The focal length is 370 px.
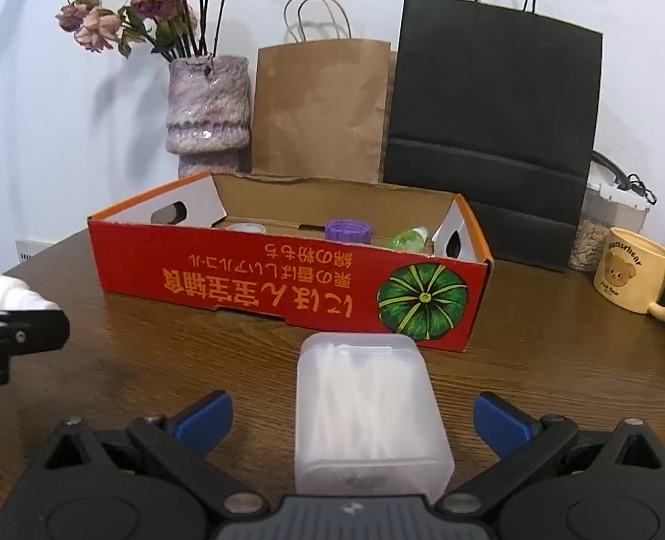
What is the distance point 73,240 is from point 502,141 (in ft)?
1.910

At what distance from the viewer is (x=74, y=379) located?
0.195m

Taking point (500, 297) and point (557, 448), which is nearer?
point (557, 448)

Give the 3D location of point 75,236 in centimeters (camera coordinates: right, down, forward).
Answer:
(-38.0, -5.9, 45.1)

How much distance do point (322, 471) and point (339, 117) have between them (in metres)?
0.452

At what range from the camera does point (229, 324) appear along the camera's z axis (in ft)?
0.881

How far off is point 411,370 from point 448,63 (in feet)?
1.231

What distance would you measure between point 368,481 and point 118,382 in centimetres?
17.0

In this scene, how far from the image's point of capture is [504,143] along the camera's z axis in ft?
1.274

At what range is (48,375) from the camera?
7.65 inches

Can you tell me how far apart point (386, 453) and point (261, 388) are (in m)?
0.103

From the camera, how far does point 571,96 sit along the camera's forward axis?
1.106 ft

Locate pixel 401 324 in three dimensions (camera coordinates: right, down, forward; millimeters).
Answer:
(47, 37, 248)

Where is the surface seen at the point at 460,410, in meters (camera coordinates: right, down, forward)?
(0.075, 0.081, 0.197)

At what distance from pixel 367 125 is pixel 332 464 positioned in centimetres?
44.1

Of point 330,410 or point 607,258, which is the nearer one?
point 330,410

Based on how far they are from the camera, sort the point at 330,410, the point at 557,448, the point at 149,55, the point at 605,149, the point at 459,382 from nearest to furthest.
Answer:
the point at 557,448 → the point at 330,410 → the point at 459,382 → the point at 605,149 → the point at 149,55

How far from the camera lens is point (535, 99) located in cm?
35.6

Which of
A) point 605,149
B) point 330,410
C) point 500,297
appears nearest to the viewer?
point 330,410

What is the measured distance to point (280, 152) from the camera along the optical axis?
52.3cm

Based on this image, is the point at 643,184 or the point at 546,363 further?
the point at 643,184

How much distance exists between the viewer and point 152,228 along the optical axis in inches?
10.16

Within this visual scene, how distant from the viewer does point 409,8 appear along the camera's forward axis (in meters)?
0.363
